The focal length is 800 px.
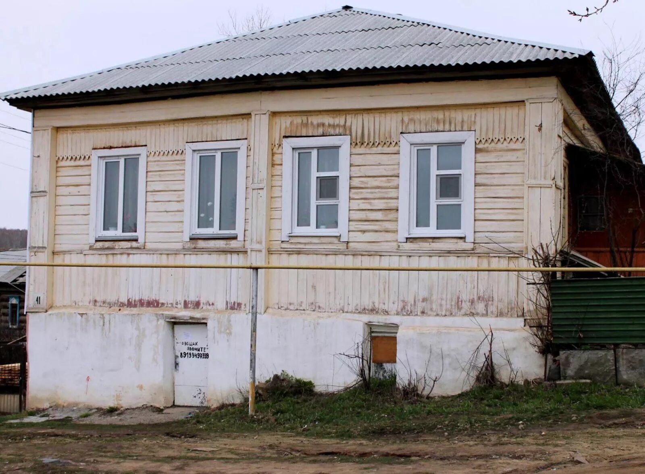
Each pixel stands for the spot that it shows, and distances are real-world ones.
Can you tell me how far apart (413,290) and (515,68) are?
11.1 ft

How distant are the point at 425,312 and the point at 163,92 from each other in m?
5.41

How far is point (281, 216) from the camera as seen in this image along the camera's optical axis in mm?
12203

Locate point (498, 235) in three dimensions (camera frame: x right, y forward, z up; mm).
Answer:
(2457, 11258, 14)

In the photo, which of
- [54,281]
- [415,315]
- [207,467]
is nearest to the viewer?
[207,467]

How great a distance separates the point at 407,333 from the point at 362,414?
1.53m

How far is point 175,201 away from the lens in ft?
42.3

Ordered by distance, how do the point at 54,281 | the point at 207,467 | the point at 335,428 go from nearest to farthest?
the point at 207,467, the point at 335,428, the point at 54,281

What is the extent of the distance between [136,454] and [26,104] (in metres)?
7.43

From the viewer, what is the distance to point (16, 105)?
13.7 m

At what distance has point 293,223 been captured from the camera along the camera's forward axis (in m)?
12.2

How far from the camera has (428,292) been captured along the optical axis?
1151 cm

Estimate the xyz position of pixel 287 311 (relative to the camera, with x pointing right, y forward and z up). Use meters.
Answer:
(-0.53, 12.16, -1.12)

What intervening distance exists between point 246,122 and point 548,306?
5326 millimetres

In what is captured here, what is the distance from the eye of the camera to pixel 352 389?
1130cm

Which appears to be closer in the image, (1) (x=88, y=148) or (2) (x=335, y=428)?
(2) (x=335, y=428)

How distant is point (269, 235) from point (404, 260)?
2134 millimetres

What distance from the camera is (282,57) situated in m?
13.1

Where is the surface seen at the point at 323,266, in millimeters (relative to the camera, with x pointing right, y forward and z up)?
(18, 10352, -381)

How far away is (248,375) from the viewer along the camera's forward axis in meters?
12.1

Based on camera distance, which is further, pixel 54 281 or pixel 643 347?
pixel 54 281

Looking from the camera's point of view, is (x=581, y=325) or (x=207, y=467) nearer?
(x=207, y=467)

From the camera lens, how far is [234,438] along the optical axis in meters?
9.48
